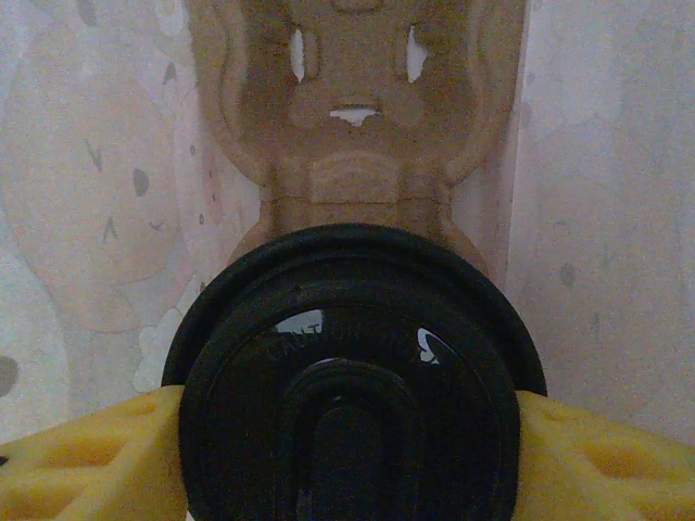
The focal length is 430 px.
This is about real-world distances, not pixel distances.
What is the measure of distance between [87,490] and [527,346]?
87 mm

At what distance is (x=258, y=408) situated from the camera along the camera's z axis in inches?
3.27

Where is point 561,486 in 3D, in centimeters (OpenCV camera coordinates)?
(3.5, 3.7, 6.9)

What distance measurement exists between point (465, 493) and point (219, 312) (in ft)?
0.212

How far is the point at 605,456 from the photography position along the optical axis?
0.070 m

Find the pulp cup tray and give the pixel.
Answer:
(353, 118)

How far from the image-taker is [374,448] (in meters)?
0.080

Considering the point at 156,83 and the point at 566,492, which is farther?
the point at 156,83

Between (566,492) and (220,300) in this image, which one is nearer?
(566,492)

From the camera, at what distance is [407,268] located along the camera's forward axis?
0.094 meters

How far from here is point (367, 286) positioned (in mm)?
83

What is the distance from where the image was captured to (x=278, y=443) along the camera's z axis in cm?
8.2

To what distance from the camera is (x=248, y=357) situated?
83 millimetres

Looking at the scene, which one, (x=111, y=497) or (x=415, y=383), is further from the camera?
(x=415, y=383)

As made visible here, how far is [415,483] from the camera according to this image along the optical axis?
0.267 feet

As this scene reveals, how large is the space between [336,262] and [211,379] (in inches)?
1.37

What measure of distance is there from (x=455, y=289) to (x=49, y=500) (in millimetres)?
80

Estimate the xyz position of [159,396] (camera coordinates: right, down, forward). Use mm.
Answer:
(-38, 28, 86)

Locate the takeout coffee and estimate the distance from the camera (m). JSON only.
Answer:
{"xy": [345, 370], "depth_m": 0.080}
